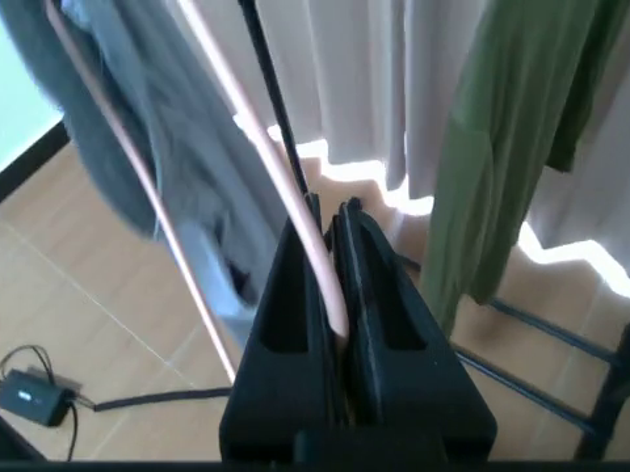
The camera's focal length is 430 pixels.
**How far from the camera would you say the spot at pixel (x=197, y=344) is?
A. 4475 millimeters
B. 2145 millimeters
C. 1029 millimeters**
C

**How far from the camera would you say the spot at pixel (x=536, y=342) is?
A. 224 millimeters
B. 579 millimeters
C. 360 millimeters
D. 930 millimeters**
D

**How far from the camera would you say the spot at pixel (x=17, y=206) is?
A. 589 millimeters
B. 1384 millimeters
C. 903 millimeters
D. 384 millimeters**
B

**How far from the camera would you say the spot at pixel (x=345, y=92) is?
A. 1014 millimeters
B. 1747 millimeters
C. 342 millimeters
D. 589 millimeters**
A

